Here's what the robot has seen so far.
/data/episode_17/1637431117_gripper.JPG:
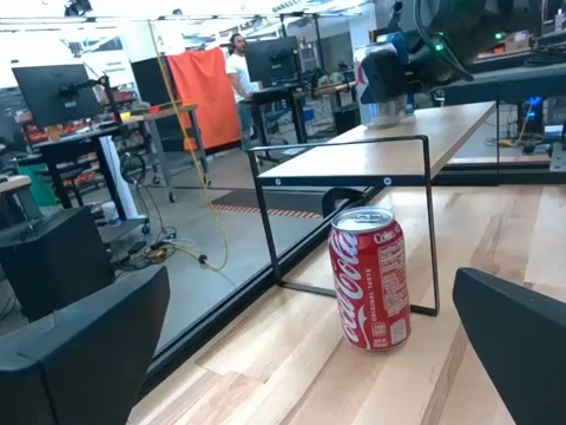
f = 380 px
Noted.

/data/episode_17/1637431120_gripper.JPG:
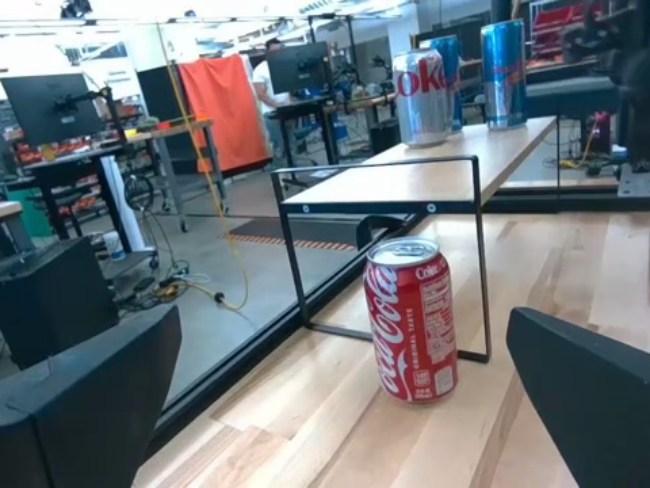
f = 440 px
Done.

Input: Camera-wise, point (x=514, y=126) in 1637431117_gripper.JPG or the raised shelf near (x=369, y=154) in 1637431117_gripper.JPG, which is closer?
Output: The raised shelf near (x=369, y=154) in 1637431117_gripper.JPG.
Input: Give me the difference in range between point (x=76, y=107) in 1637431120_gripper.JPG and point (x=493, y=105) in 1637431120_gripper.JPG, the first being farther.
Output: 91 inches.
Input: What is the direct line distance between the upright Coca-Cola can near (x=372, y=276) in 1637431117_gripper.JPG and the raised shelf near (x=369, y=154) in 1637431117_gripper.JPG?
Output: 6 inches.
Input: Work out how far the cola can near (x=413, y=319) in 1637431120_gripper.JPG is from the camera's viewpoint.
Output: 13 inches.
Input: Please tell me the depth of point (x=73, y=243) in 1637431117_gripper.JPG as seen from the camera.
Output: 90 inches.
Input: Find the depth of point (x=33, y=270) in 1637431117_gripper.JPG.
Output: 81 inches.
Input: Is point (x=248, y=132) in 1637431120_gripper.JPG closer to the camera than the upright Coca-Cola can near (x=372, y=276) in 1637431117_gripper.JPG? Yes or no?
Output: No.
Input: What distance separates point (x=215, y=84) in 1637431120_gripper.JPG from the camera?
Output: 192 inches.
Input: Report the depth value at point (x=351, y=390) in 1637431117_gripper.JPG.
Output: 12 inches.
